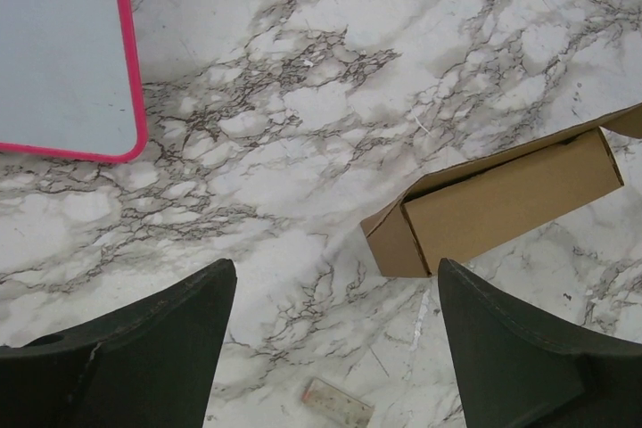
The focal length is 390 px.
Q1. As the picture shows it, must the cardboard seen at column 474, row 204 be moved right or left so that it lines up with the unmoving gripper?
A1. left

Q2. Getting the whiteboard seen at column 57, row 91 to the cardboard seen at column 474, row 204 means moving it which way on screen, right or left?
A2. right

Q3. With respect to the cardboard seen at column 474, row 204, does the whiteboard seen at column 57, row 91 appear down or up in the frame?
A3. up

